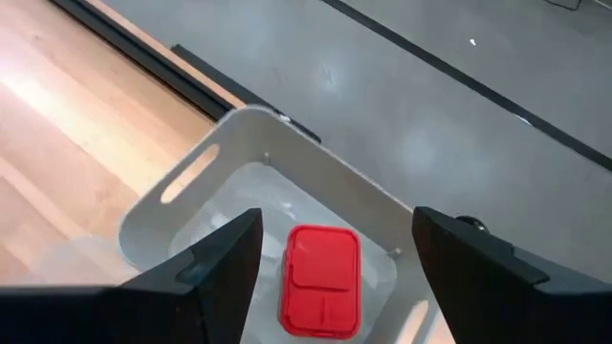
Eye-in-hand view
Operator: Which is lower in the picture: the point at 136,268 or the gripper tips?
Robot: the point at 136,268
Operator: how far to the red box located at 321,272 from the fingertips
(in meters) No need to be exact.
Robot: ~0.09 m
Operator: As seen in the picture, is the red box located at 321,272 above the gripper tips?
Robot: no
